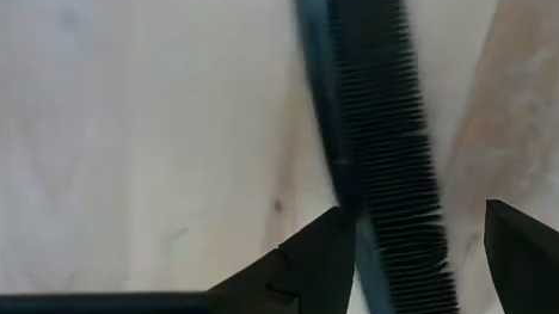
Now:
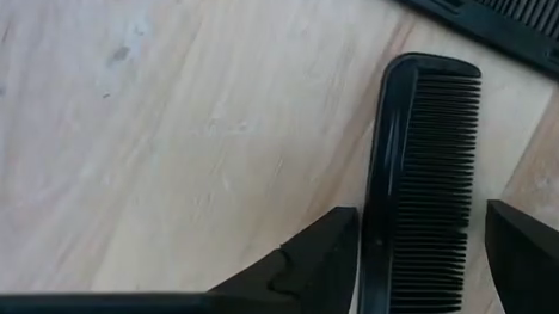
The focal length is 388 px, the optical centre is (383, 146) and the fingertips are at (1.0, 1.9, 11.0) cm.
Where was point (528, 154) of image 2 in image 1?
[492, 39]
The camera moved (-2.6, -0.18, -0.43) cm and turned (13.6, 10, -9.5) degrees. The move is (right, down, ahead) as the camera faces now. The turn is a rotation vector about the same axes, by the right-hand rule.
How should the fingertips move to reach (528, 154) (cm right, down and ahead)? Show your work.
Match in image 1: (492, 39)
Lens distortion: small
Corrected for the turn = (492, 39) rotated by (-13.6, -10, 9.5) degrees = (427, 148)
Parallax in x = 427 - 528 = -101 px
Pixels from centre = 427 - 383 = 44 px
Depth = (focal length × move right - pixels from centre × move ahead) / parallax = (388 × (-2.6) - 44 × (-0.43)) / (-101) = (-1008.8 - (-18.92)) / (-101) = -989.88 / (-101) = 9.8 cm
Right of the camera = (x - centre x) × depth / focal length = (528 - 383) × 9.8 / 388 = 3.7 cm
Down from the camera = (y - centre y) × depth / focal length = (154 - 146) × 9.8 / 388 = 0.2 cm
Offset = (right, down, depth) - fingertips = (3.7, 0.2, 9.8) - (1.0, 1.9, 11.0) = (2.7, -1.7, -1.2) cm
Between the fingers? no
